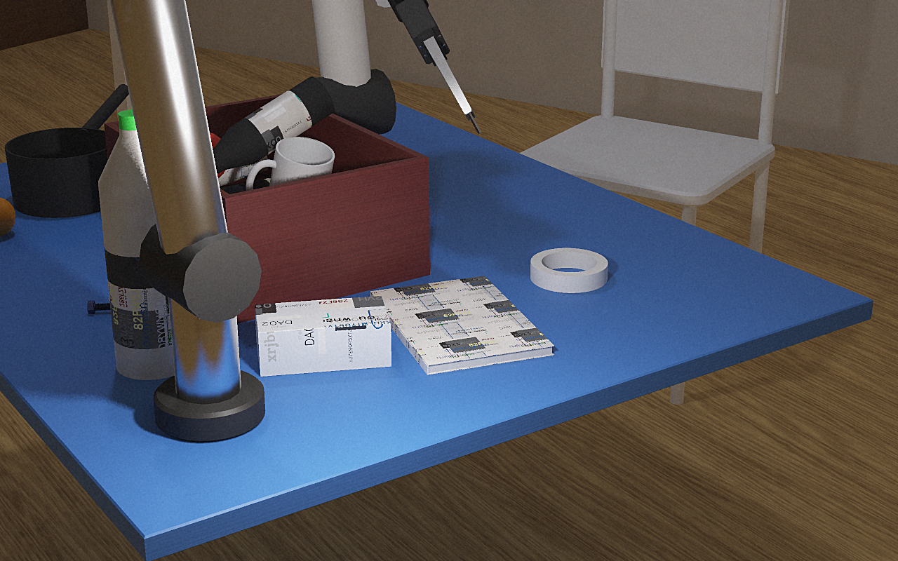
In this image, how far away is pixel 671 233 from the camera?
2130 millimetres

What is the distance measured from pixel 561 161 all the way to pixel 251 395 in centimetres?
151.0

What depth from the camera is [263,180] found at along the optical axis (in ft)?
7.037

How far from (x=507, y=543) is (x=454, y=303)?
0.750m

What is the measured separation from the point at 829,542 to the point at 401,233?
40.85 inches

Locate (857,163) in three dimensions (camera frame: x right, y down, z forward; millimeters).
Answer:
(1271, -366, 4452)

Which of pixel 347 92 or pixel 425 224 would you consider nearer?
pixel 425 224

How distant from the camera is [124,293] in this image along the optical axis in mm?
1641

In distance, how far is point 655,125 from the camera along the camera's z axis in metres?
3.200

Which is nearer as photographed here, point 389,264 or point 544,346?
point 544,346

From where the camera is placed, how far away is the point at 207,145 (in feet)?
4.763

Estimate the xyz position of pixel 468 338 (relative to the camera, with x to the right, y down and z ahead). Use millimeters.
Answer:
(24, 71, 1756)

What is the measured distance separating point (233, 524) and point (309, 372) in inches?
12.08

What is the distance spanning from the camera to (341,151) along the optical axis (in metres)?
2.095

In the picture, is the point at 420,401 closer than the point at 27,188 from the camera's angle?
Yes

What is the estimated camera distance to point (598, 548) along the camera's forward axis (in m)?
2.455

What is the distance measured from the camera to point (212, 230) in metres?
1.479

